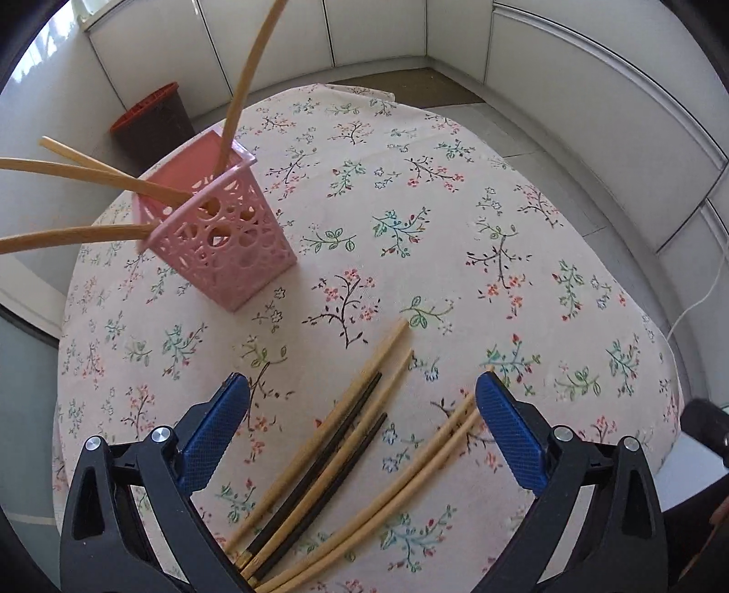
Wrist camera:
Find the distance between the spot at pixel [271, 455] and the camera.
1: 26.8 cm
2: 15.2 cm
2
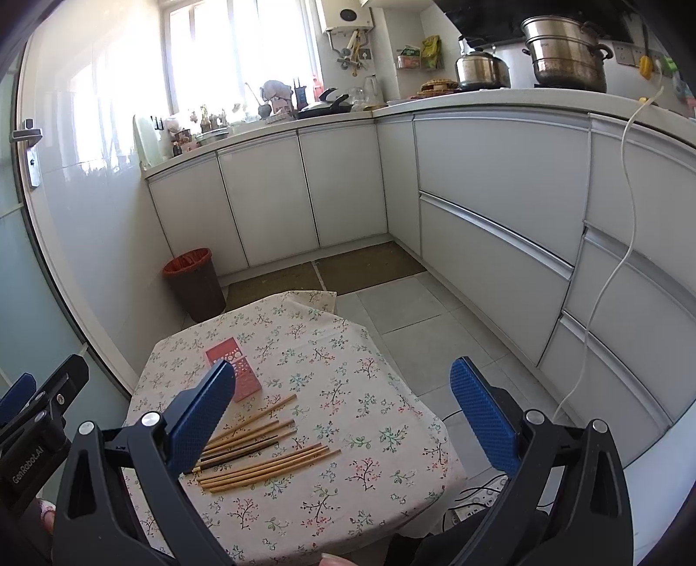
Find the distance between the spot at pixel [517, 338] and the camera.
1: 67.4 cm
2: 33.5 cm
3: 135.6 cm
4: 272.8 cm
1
